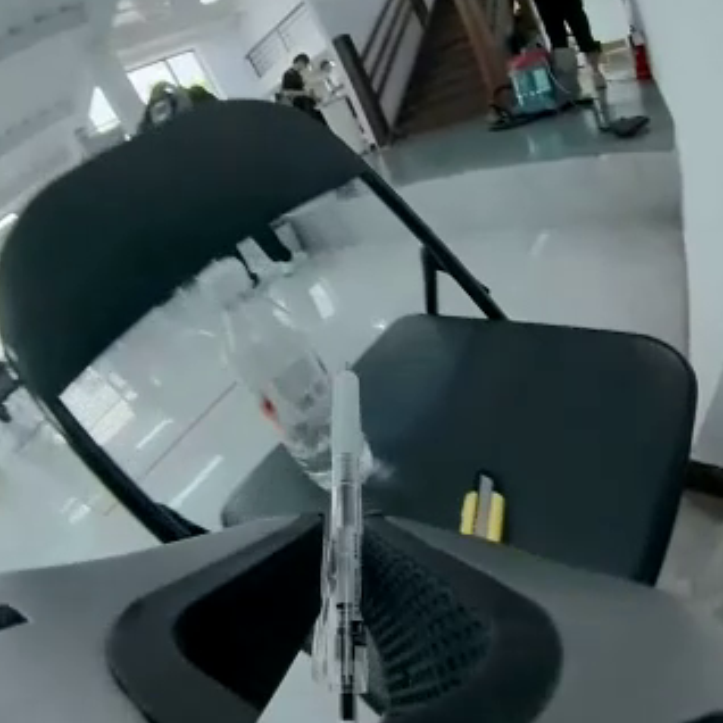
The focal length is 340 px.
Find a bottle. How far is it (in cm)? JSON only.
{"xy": [267, 348], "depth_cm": 23.5}
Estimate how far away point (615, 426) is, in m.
0.243
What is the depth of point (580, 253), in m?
1.124
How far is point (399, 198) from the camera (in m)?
0.419
